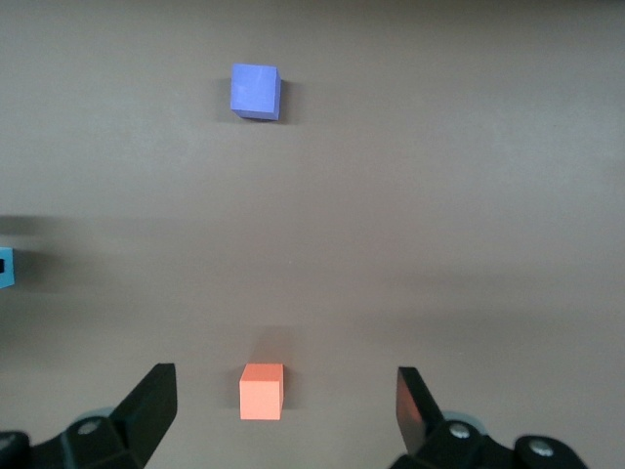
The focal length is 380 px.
Q1. Are my fingertips within 1000 millimetres of the orange block at (x=261, y=385)? Yes or no?
A1. Yes.

Q2. tcp to the blue block at (x=255, y=92) along the approach axis, how far
Use a full sentence.
A2. Along the gripper's pointing direction, the blue block at (x=255, y=92) lies ahead of the fingertips by 362 millimetres.

Q3. in my own camera frame should I move up or down so I'm pointing straight at the blue block at (x=255, y=92)
Use a full sentence.
A3. To line up on the blue block at (x=255, y=92), the camera view shows the gripper should go up.

Q4. How far across, left or right, is the blue block at (x=255, y=92) from the jaws? Use a full sentence.
A4. The side offset from the fingertips to the blue block at (x=255, y=92) works out to 65 millimetres left.

